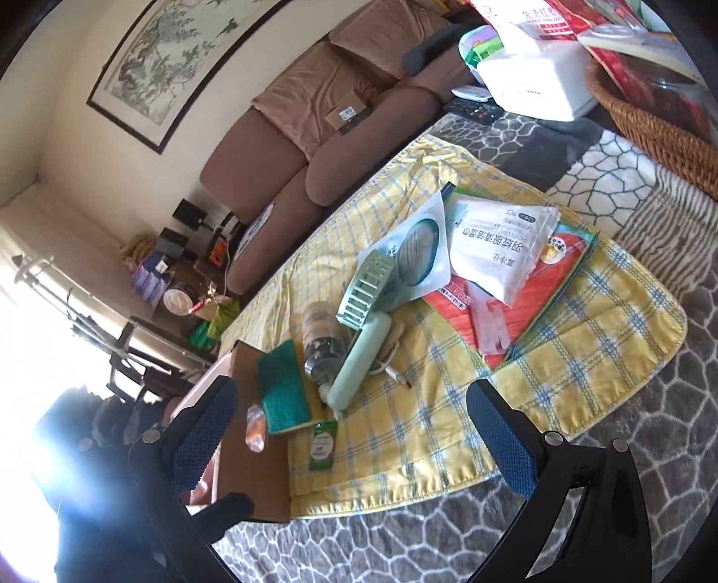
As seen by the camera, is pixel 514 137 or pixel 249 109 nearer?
pixel 514 137

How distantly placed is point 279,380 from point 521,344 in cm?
25.6

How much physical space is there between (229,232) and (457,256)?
1.76 m

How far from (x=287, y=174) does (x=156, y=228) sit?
1211 mm

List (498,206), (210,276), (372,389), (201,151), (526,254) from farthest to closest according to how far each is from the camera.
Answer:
1. (201,151)
2. (210,276)
3. (372,389)
4. (498,206)
5. (526,254)

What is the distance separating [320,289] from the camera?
46.0 cm

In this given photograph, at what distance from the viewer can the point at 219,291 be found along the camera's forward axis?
4.542ft

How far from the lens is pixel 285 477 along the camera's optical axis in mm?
269

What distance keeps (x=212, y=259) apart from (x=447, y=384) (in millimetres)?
1402

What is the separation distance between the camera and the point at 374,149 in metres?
0.91

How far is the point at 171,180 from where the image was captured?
1.55 meters

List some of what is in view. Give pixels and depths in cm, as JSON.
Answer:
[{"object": "fan", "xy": [359, 359], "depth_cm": 26.1}]

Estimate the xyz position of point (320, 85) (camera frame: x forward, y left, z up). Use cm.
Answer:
(111.7, 16.7, 109.6)

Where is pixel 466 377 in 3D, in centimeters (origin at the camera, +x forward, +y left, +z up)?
(20.0, -9.0, -6.4)

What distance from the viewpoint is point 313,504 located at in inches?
8.97

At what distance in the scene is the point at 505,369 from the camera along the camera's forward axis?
6.94 inches

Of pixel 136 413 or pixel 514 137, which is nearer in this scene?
pixel 514 137

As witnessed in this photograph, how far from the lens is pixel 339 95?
1.13m
